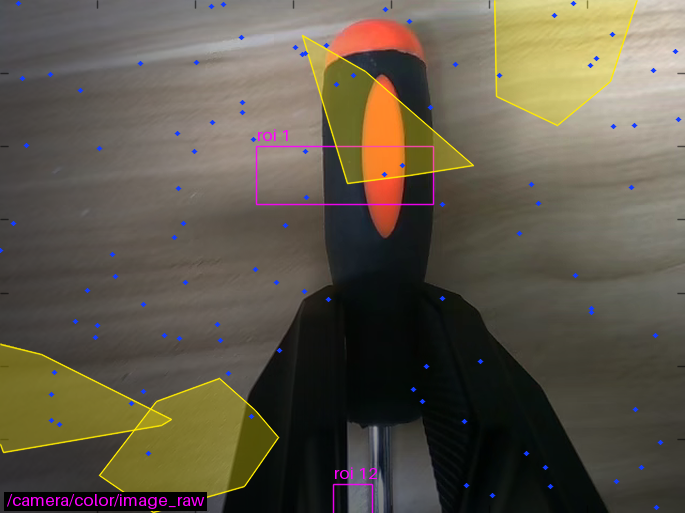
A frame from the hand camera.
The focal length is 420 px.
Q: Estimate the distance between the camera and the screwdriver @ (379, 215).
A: ~8.8 centimeters.
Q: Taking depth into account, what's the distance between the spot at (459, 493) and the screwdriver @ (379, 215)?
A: ~5.2 centimeters.
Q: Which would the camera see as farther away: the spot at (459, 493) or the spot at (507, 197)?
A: The spot at (507, 197).
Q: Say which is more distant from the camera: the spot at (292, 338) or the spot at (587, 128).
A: The spot at (587, 128).
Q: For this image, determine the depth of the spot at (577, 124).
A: ~10.6 centimeters.
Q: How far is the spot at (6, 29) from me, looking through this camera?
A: ~11.4 centimeters.
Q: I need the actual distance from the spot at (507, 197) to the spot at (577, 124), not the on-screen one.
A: ~2.6 centimeters.
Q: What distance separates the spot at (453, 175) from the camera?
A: ~10.7 centimeters.
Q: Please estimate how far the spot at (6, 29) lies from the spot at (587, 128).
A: ~15.7 centimeters.
